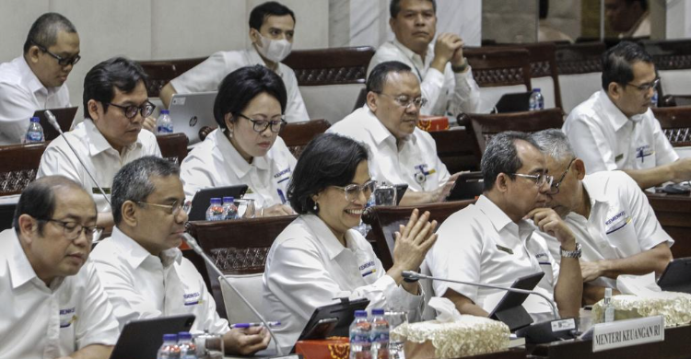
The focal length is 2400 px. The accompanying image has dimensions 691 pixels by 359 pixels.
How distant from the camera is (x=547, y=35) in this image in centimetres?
1798

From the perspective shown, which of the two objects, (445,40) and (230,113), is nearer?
(230,113)

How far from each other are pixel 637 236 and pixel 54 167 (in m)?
2.28

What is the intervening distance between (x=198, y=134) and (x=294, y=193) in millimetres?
4791

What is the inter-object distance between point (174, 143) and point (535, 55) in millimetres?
5873

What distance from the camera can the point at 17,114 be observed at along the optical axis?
1169 cm

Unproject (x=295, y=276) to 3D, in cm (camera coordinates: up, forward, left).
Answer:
(-29, 724, 15)

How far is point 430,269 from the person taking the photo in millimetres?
7746

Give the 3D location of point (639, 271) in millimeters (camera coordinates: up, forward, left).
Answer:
(-349, 9125, -1121)

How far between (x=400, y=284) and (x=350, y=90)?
7259mm

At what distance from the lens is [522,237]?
8195mm

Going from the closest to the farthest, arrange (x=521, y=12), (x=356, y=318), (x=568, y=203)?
1. (x=356, y=318)
2. (x=568, y=203)
3. (x=521, y=12)

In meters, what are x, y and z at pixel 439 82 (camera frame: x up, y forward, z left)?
(0.56, 13.80, -0.54)

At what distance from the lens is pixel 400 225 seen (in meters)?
7.57

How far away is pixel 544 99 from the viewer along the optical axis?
15.8 metres

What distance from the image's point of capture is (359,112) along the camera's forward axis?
1152 cm

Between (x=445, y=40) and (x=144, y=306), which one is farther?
(x=445, y=40)

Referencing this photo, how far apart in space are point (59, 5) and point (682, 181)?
3.71m

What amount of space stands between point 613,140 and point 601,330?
5.71 metres

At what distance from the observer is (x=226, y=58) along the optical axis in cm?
1360

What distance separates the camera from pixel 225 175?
33.4ft

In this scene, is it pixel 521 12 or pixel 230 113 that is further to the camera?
pixel 521 12

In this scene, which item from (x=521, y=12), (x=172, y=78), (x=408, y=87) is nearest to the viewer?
(x=408, y=87)
